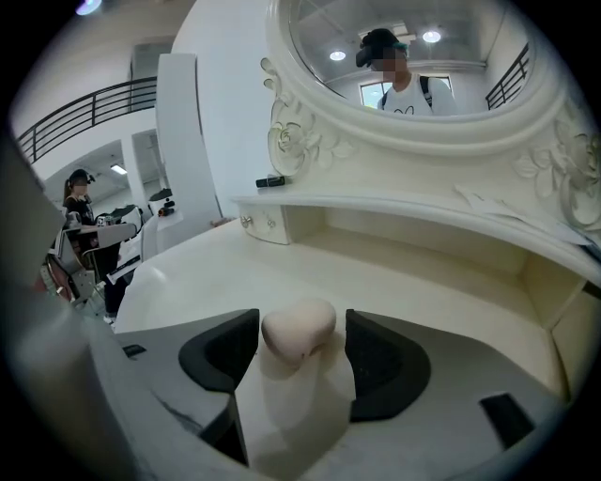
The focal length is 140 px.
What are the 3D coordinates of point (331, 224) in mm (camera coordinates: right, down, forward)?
(66, -32, 291)

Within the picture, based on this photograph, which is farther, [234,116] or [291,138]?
[234,116]

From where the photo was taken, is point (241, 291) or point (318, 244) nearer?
point (241, 291)

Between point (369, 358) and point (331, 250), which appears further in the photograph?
point (331, 250)

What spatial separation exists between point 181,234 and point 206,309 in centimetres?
87.4

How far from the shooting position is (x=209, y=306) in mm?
141

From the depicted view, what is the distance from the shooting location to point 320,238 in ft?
0.830

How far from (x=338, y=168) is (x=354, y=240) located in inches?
5.08

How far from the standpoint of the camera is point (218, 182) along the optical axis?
0.741 m

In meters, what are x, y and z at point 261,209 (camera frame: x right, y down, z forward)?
(-0.066, -0.052, 0.236)

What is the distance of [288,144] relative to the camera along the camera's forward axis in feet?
0.834

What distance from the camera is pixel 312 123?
217 mm

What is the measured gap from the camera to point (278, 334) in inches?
3.02

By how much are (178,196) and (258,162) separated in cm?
65.2

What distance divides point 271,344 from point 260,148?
45.5 cm

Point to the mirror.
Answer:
(423,56)

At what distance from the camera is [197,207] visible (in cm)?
78.0

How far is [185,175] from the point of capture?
670mm
